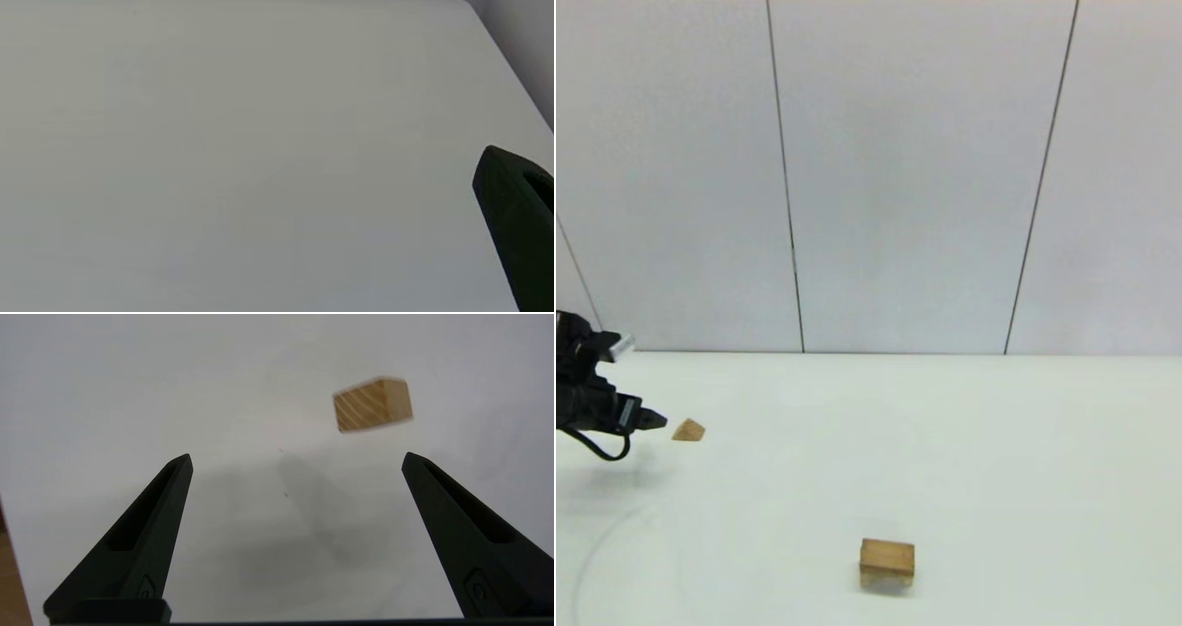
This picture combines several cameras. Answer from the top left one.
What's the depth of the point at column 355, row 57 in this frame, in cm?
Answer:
67.7 centimeters
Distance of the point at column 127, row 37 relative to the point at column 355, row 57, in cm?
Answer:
23.5 centimeters
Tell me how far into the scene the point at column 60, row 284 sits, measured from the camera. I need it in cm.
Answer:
39.8 centimeters
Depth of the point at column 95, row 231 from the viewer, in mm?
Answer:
439 millimeters
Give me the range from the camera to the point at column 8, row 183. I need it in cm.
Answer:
46.8 centimeters
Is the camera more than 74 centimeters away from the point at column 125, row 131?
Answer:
no
